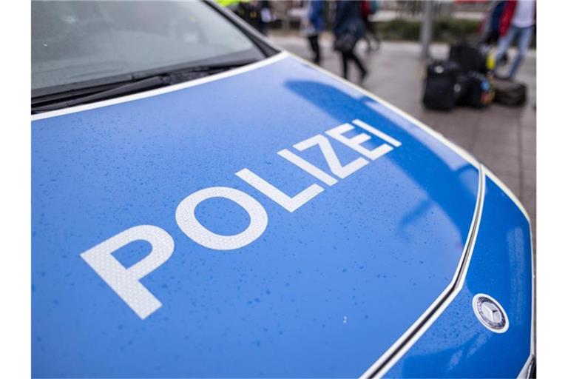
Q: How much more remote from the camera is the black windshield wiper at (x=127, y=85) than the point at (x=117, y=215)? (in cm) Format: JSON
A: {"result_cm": 28}
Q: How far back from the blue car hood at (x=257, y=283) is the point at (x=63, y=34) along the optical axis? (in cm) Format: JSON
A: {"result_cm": 38}
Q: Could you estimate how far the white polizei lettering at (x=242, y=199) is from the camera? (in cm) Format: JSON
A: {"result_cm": 112}
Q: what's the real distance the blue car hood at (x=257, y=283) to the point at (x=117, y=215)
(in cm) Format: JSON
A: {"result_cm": 33}
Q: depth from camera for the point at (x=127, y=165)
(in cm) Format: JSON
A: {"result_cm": 114}
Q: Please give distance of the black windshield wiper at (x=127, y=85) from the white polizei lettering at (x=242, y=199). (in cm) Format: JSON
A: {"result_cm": 48}
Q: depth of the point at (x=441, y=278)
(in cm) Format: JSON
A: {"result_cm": 109}
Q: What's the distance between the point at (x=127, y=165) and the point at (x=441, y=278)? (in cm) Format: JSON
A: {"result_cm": 74}
